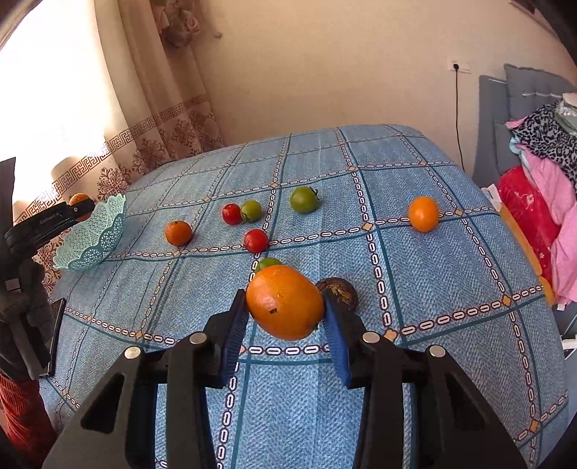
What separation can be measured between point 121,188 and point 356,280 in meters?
0.72

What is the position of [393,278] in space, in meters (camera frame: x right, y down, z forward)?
(0.096, 0.040, 0.188)

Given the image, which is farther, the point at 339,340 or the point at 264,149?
the point at 264,149

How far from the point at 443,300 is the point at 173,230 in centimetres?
32.7

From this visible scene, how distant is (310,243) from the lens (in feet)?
0.83

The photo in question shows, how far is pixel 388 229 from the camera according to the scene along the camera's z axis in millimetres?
232

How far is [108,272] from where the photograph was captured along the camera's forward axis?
28.9 cm

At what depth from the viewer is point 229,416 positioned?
0.13 metres

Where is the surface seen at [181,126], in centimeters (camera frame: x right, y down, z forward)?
(-48.3, -49.4, 87.1)

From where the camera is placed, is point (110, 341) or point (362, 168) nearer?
point (110, 341)

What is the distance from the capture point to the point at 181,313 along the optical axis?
21.8cm

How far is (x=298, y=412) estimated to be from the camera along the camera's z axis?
0.13 metres

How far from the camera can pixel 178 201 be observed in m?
0.40

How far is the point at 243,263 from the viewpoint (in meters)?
0.25

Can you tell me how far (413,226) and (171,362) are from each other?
25.2 centimetres

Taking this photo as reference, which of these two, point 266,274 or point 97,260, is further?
point 97,260

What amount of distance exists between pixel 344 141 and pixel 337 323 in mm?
430

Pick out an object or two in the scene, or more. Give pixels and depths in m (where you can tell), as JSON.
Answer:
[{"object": "smooth orange", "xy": [284, 301], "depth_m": 0.101}, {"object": "dark brown fruit", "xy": [340, 290]}]
